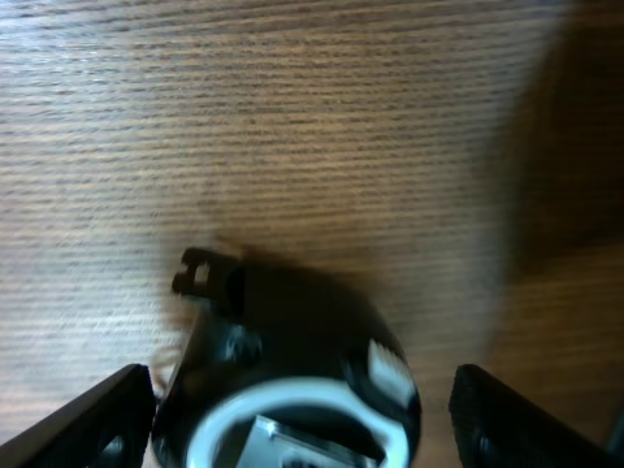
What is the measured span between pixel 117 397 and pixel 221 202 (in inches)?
1.77

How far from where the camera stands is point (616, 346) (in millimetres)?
125

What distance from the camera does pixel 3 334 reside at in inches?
4.17

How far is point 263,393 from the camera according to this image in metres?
0.075

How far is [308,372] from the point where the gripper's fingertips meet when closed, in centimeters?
2.2

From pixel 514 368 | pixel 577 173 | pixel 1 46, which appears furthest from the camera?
pixel 514 368

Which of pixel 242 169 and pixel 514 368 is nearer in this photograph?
pixel 242 169

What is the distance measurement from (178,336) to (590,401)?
0.129 meters

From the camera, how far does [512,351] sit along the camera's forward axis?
4.82 inches

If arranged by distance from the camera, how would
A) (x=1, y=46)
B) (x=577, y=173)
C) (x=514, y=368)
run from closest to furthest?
(x=1, y=46) → (x=577, y=173) → (x=514, y=368)

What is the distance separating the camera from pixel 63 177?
91mm

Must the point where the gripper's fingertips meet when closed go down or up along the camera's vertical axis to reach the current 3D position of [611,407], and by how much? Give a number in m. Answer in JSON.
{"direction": "down", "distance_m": 0.022}

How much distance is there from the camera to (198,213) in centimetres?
9.7

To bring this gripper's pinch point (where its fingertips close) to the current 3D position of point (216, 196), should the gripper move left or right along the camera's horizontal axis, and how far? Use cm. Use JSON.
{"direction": "left", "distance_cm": 2.0}

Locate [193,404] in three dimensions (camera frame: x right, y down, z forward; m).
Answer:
(-0.022, 0.032, 0.078)

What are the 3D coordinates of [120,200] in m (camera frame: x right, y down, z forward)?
(-0.043, -0.007, 0.095)

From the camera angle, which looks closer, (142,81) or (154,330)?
(142,81)

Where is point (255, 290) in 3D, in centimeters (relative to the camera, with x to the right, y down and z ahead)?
(-1.3, 1.3, 9.4)

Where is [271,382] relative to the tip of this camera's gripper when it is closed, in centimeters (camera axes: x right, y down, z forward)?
(-0.5, -0.7, -2.0)

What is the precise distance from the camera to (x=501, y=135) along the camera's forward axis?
9.6cm

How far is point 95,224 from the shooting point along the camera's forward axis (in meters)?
0.096

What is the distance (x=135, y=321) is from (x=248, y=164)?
5.1cm

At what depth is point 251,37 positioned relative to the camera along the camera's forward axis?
8.3 cm

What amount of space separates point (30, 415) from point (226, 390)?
8.0 cm

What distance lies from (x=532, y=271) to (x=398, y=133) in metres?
0.054
